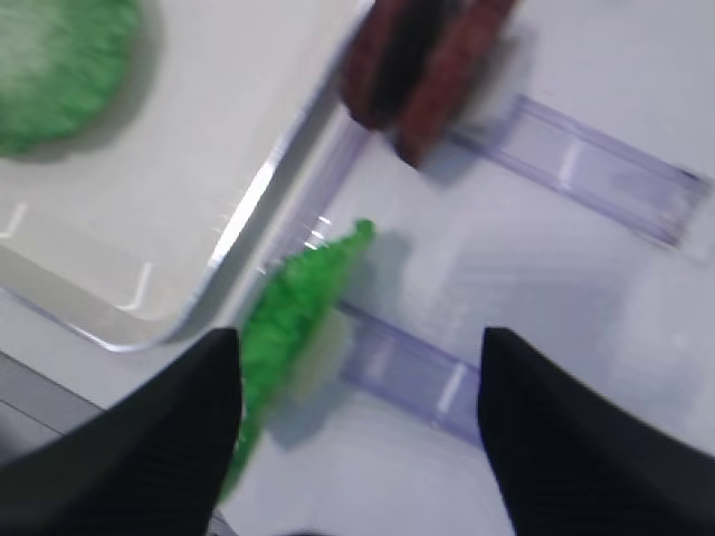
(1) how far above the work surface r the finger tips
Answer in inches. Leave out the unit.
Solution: 5.6
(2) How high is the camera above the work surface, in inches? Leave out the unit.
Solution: 10.4
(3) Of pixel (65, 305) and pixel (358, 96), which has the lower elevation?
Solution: pixel (65, 305)
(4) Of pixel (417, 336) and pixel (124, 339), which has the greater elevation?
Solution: pixel (124, 339)
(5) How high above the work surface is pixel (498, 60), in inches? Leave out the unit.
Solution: 1.7
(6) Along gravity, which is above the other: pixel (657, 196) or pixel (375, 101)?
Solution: pixel (375, 101)
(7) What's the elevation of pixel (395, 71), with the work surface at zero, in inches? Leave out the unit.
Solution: 3.1
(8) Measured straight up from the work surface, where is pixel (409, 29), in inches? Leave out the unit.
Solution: 3.4
